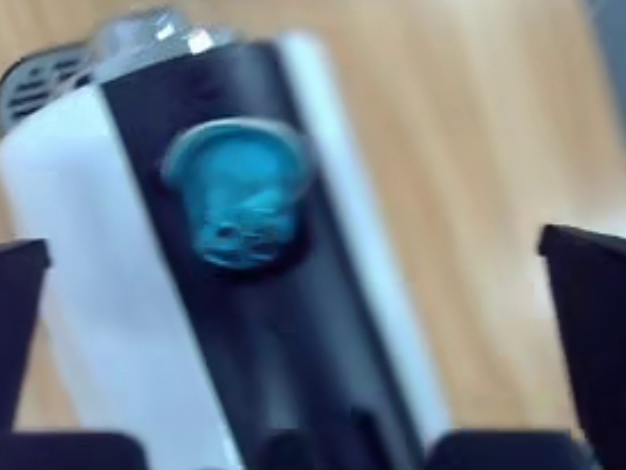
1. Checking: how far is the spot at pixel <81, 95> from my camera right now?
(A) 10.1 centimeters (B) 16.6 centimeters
(B) 16.6 centimeters
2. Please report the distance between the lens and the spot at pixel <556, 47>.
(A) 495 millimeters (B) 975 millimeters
(A) 495 millimeters
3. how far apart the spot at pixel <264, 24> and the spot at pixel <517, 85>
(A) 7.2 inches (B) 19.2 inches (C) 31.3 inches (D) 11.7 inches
(A) 7.2 inches
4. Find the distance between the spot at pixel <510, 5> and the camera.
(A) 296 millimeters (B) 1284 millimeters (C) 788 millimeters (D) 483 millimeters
(D) 483 millimeters
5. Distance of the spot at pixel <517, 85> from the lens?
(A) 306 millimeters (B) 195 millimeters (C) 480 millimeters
(C) 480 millimeters
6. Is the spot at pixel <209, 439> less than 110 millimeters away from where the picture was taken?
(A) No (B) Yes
(A) No
